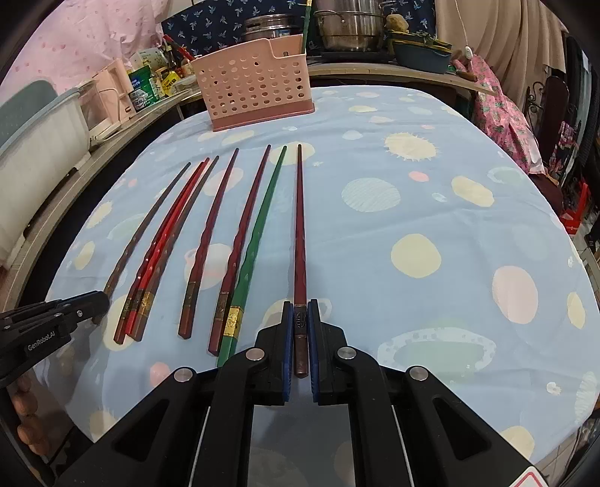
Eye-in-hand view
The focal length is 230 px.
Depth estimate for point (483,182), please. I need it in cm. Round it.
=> 18 centimetres
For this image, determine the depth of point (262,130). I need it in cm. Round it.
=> 30 centimetres
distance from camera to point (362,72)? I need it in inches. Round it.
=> 20 inches
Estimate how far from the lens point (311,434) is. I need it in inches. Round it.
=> 3 inches
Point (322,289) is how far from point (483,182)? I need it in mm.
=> 201 millimetres
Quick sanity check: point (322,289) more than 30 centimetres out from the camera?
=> No
